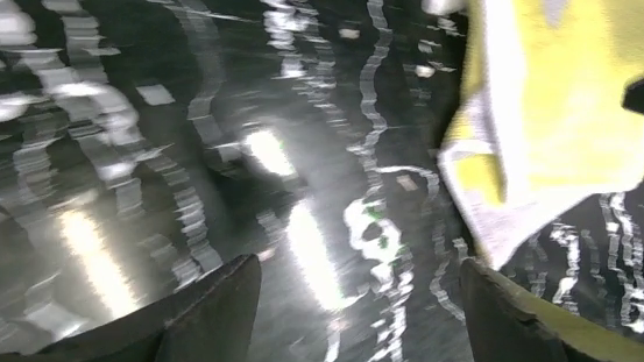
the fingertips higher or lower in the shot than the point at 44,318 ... higher
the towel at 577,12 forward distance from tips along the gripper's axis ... 14.7 cm
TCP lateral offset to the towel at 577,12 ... right by 11.0 cm
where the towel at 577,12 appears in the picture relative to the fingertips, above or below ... above
